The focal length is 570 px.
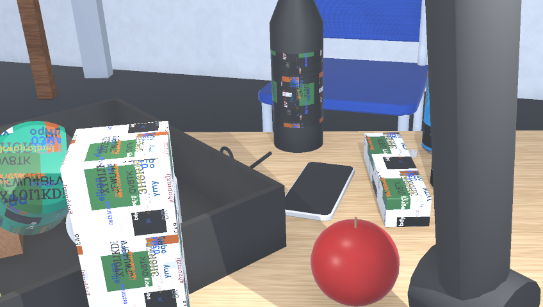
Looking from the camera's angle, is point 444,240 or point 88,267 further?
point 88,267

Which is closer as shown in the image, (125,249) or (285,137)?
(125,249)

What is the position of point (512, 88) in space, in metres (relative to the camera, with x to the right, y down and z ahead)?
(0.117, -0.031, 0.273)

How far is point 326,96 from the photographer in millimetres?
1525

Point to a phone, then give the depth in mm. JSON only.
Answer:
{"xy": [318, 190], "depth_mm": 712}

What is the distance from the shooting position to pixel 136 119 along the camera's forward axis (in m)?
0.82

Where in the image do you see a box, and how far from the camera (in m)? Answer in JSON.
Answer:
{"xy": [396, 181], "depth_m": 0.665}

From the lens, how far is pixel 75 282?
0.46 m

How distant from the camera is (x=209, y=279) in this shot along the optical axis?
55.7cm

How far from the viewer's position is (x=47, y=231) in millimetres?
656

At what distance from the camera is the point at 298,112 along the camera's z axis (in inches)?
32.04

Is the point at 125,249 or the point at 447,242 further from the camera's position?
the point at 125,249

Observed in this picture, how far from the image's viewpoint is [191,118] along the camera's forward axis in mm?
2722

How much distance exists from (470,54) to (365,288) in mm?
277

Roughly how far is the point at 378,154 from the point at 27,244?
43.6 centimetres

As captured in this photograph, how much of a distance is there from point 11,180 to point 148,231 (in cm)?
17.2

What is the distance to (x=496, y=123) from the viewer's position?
10.93 inches

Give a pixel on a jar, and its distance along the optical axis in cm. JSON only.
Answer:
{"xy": [32, 177], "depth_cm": 48.6}

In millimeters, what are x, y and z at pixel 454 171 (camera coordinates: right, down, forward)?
(96, 9, 298)

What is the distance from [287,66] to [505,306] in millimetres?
519
